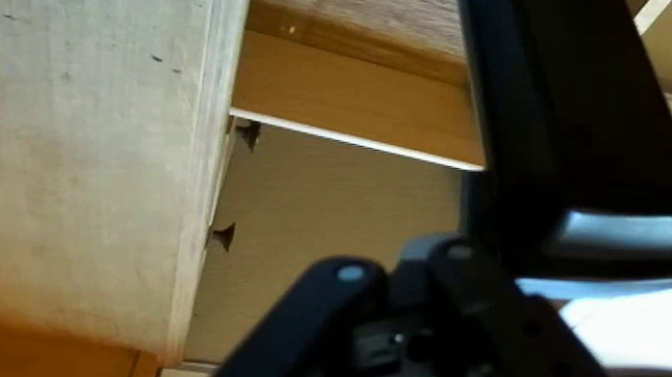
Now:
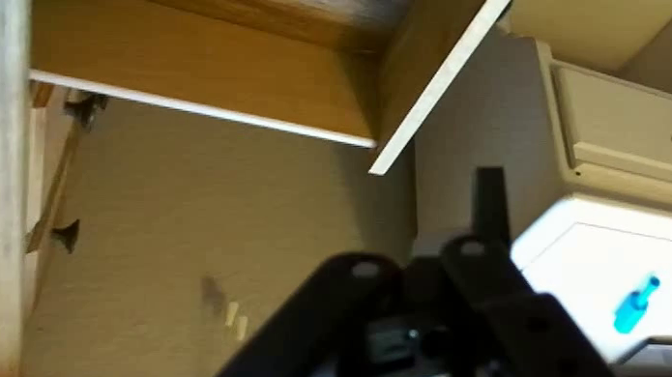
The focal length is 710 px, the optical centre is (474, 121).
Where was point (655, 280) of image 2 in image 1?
out of view
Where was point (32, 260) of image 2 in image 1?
[202, 257]
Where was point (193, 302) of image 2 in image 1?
hidden
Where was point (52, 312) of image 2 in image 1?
[208, 302]
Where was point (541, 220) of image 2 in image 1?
hidden
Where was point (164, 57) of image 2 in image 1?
[324, 95]
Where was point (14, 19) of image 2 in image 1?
[227, 73]
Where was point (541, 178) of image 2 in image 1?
hidden
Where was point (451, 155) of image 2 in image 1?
hidden
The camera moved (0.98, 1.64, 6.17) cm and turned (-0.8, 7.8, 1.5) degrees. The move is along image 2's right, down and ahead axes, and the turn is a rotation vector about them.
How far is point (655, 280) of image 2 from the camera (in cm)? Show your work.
In image 1: out of view, so can't triangulate
Estimated depth ≈ 70.8 cm
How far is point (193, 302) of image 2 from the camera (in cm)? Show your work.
In image 1: hidden, so can't triangulate
Estimated depth ≈ 72.5 cm
